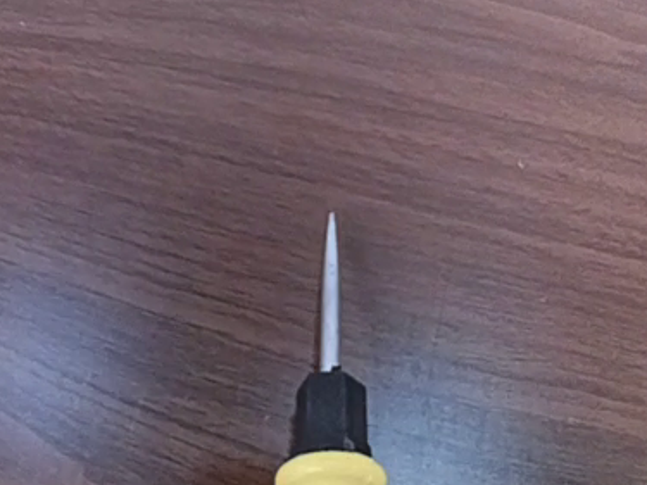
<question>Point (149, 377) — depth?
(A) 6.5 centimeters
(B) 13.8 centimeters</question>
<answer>(B) 13.8 centimeters</answer>
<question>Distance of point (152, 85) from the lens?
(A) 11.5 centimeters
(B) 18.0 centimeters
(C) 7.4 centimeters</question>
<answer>(B) 18.0 centimeters</answer>
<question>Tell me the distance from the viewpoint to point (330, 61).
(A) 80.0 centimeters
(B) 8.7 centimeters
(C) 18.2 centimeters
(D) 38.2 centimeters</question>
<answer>(C) 18.2 centimeters</answer>
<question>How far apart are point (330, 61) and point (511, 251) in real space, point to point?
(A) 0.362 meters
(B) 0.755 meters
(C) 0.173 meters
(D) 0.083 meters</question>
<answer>(D) 0.083 meters</answer>
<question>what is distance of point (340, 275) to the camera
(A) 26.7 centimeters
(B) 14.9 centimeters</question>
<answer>(B) 14.9 centimeters</answer>
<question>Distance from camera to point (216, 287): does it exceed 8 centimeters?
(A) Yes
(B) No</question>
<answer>(A) Yes</answer>
